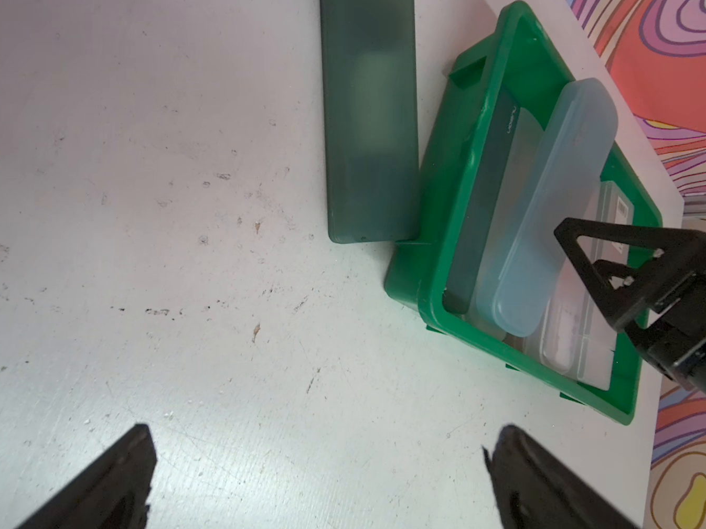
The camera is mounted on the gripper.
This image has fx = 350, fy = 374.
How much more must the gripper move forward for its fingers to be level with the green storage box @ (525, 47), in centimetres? 27.1 cm.
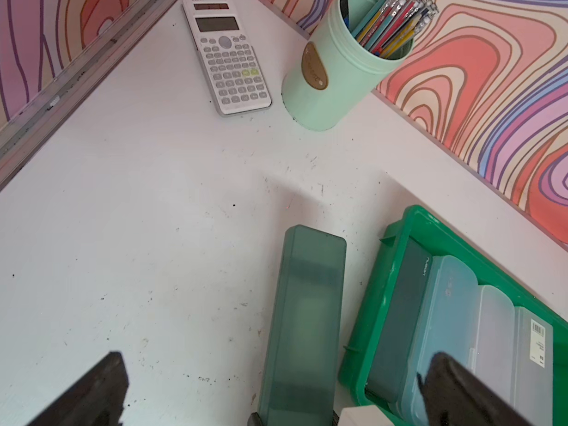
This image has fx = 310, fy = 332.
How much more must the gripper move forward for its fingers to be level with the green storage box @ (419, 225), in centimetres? 31.2 cm.
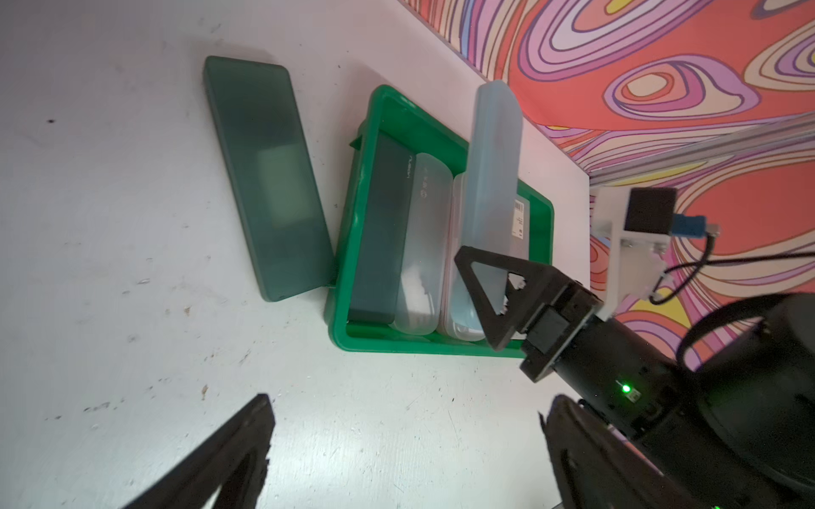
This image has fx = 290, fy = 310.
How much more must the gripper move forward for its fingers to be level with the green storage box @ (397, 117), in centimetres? 28.2 cm.
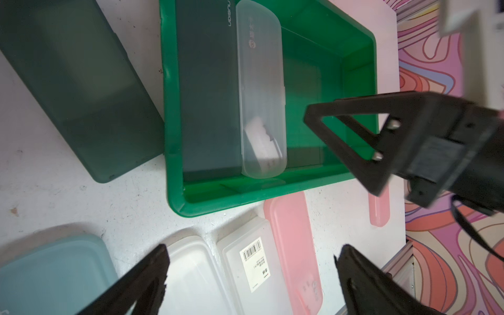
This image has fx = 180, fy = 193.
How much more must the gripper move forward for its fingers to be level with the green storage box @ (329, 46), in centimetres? 32.7 cm.
